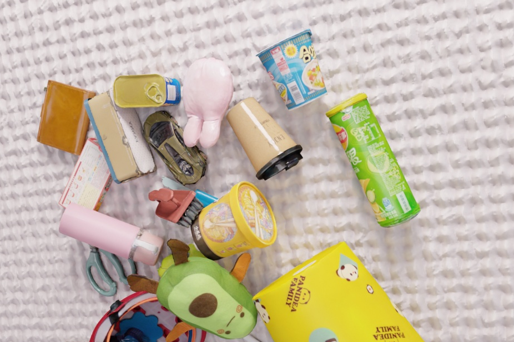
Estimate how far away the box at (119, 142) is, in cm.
95.7
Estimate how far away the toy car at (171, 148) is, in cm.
95.5
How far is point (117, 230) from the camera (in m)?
0.950
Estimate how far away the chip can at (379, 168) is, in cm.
83.6
